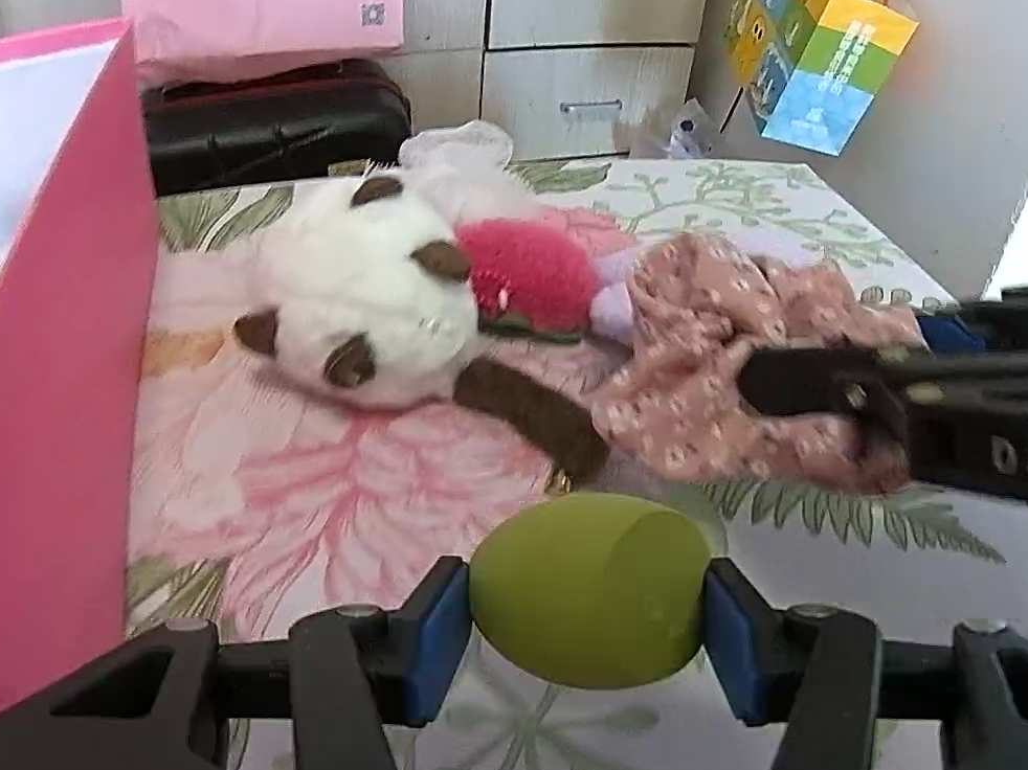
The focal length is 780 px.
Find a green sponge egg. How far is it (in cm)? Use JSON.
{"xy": [589, 586], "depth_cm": 12.5}
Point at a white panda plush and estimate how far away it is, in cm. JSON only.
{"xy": [362, 312], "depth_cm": 23.3}
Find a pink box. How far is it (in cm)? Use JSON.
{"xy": [14, 146], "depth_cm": 27.4}
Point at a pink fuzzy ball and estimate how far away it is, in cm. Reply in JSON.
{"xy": [531, 274], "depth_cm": 28.9}
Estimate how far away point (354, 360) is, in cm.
23.3
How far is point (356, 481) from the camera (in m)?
0.25
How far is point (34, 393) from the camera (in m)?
0.15
